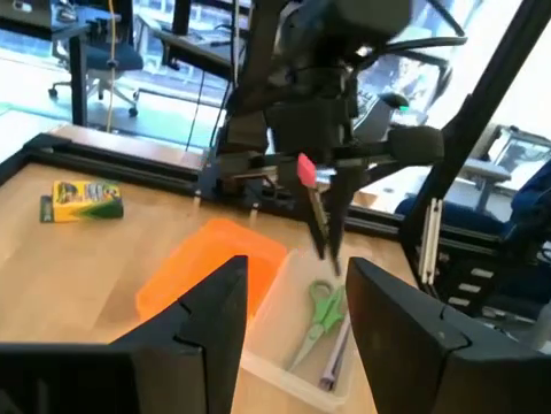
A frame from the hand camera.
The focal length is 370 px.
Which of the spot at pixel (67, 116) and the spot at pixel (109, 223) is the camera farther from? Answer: the spot at pixel (67, 116)
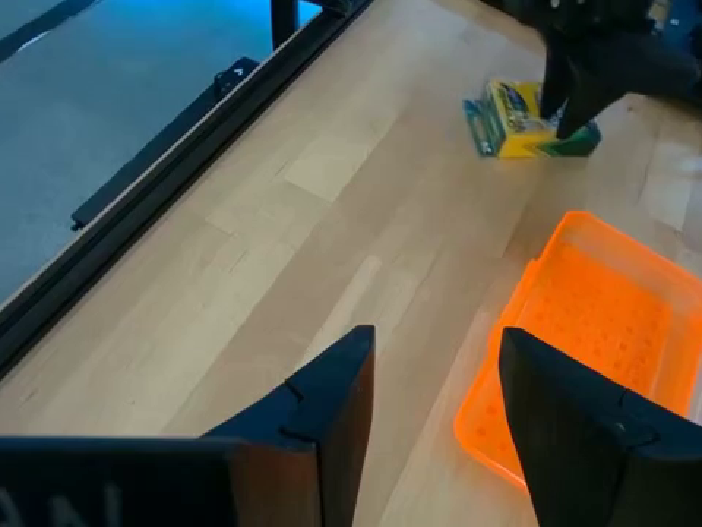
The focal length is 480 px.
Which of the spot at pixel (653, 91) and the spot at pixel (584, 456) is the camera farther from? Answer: the spot at pixel (653, 91)
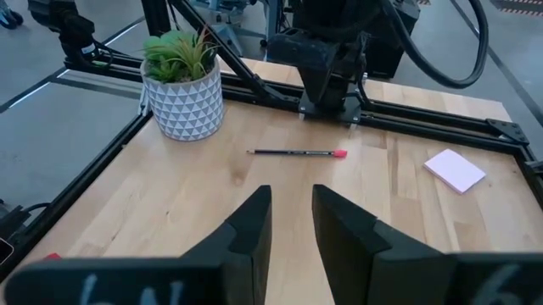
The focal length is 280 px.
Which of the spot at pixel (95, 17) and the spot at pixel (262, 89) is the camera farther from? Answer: the spot at pixel (95, 17)
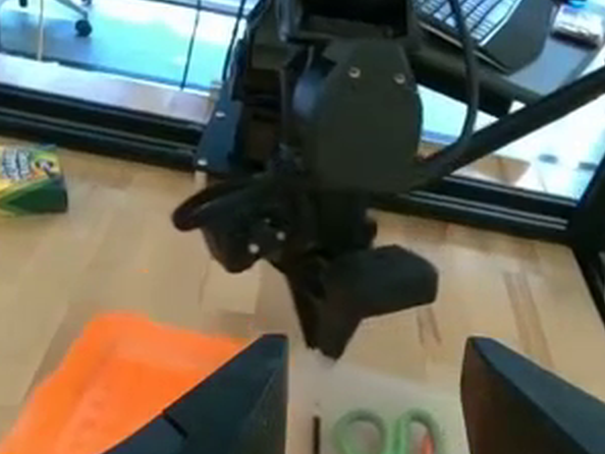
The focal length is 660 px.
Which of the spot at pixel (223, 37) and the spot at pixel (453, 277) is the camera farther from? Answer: the spot at pixel (223, 37)
